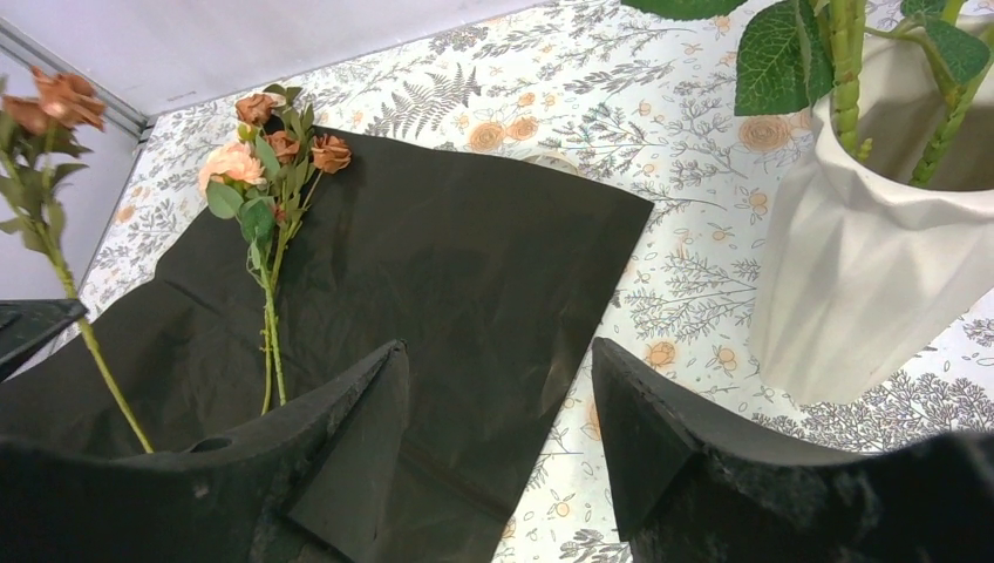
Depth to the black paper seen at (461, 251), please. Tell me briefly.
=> About 0.470m.
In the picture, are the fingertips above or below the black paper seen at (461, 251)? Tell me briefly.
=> The fingertips appear below the black paper seen at (461, 251) in the picture.
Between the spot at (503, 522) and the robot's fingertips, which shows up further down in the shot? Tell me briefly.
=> The spot at (503, 522) is further down in the shot.
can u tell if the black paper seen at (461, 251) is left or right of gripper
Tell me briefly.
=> Confirmed: left.
